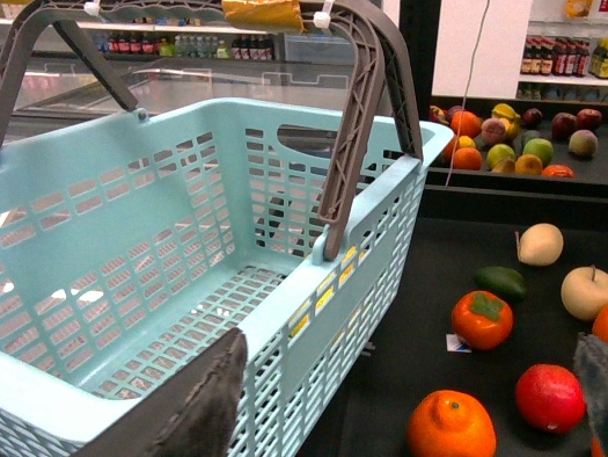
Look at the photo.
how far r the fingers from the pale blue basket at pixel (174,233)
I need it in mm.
~428mm
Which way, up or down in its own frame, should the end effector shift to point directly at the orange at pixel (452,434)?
Down
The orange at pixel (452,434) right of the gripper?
Yes
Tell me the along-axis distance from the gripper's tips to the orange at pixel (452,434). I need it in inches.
~9.1in
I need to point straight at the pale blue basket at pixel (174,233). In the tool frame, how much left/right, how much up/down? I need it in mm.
208mm left / 154mm down
